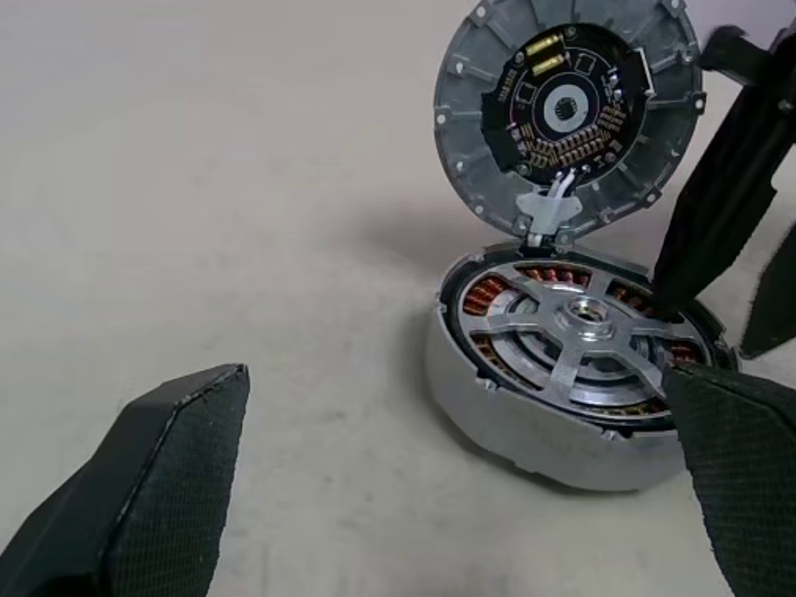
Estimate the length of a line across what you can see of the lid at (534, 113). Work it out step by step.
Real size: about 8.3 cm
Edges: (440, 156), (695, 41)
Size in the image = sqrt((695 - 440)^2 + (156 - 41)^2) = 280 px
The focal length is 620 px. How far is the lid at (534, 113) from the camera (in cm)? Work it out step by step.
Distance from the camera = focal length * real size / size in the image = 620 * 8.3 / 280 = 18.4 cm
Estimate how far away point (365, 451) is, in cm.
18.4
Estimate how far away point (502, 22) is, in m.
0.187
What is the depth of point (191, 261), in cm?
24.4
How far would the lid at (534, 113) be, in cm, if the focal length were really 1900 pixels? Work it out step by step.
Distance from the camera = focal length * real size / size in the image = 1900 * 8.3 / 280 = 56.3 cm
